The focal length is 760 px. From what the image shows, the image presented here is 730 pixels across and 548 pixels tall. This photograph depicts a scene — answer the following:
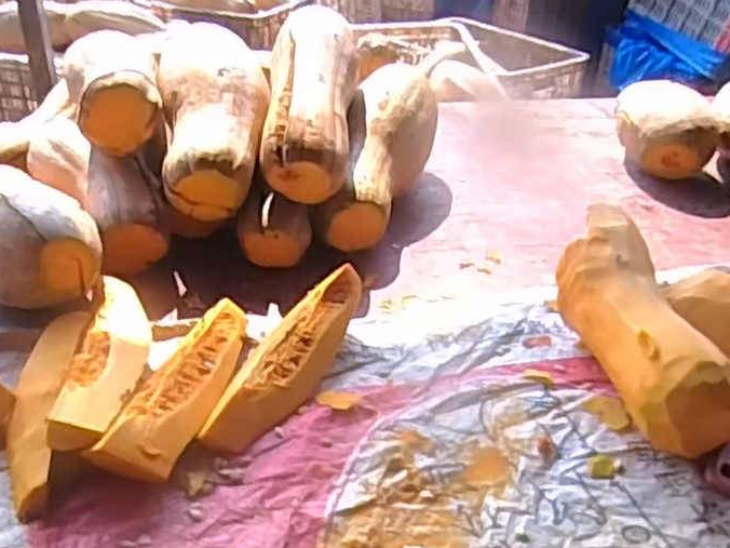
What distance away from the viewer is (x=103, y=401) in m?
0.627

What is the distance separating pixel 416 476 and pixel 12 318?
0.477 m

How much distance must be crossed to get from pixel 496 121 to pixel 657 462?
83.2cm

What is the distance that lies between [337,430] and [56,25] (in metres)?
1.425

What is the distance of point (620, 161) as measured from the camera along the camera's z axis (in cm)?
122.7

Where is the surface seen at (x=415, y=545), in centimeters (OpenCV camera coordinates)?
(3.8, 20.7, 58.4)

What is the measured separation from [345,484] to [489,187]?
0.614 m

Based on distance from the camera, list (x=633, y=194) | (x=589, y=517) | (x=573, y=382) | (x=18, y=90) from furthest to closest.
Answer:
1. (x=18, y=90)
2. (x=633, y=194)
3. (x=573, y=382)
4. (x=589, y=517)

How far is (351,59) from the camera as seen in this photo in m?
0.993

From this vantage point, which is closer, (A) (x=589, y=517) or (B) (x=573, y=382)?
(A) (x=589, y=517)

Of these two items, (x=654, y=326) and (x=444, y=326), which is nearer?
(x=654, y=326)

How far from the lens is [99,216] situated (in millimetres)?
848

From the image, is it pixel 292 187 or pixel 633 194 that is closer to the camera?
pixel 292 187

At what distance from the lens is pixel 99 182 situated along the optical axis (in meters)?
0.881

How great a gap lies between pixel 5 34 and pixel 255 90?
1336 mm

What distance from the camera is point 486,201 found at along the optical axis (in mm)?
1085

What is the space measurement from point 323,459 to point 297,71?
1.589 ft

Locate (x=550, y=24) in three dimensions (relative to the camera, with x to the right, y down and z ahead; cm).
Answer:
(54.3, -73.2, 226.9)

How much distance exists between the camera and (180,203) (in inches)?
33.25

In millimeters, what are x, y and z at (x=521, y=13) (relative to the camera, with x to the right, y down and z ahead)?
(460, -768, 2278)

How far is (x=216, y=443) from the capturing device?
2.109 feet

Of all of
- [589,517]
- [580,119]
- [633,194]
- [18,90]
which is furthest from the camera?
[18,90]

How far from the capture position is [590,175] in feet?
3.787
